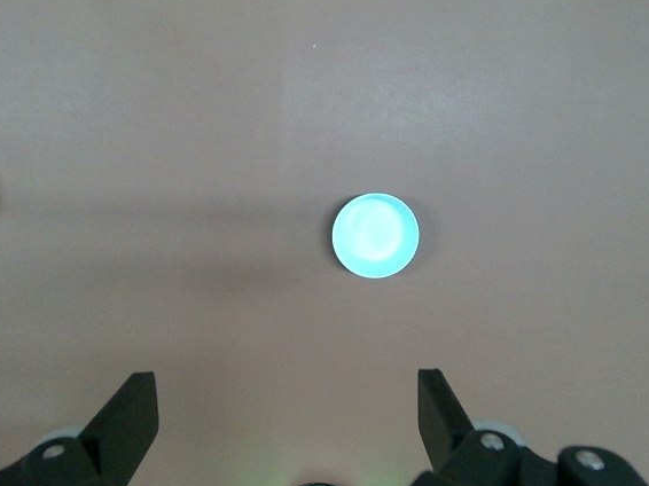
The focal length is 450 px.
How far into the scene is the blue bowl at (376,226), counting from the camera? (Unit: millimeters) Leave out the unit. 647
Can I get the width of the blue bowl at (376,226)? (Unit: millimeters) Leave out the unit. 122
